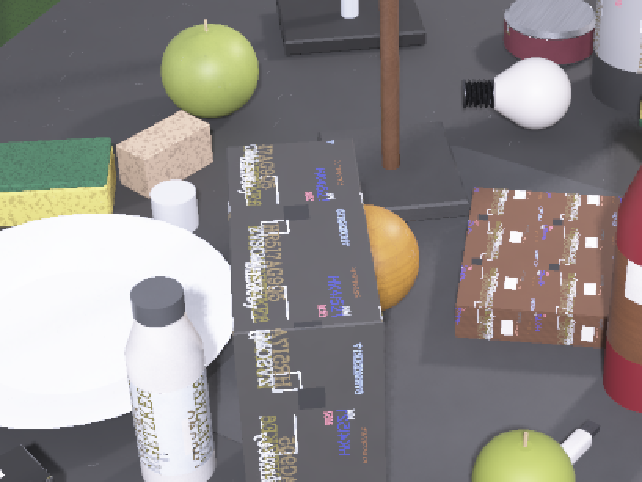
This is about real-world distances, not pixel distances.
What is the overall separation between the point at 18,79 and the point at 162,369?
54.7cm

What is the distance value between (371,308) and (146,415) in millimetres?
231

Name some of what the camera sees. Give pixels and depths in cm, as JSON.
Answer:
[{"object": "book", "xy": [565, 273], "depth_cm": 101.8}, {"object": "bottle", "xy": [168, 390], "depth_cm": 85.6}]

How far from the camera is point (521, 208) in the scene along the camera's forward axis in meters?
1.084

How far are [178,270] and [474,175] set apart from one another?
258 mm

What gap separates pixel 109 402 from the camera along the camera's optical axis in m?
0.951

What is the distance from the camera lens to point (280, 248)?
0.729 metres

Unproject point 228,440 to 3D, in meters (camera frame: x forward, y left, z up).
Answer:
(0.939, 0.058, -0.125)

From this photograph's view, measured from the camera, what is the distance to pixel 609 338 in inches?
36.79

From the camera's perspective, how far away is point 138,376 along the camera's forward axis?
85.4 cm

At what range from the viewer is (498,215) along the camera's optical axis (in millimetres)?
1077

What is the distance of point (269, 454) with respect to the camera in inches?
28.52

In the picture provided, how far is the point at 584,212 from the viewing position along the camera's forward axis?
1.076m

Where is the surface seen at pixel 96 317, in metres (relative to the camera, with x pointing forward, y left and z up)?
(1.036, 0.155, -0.053)
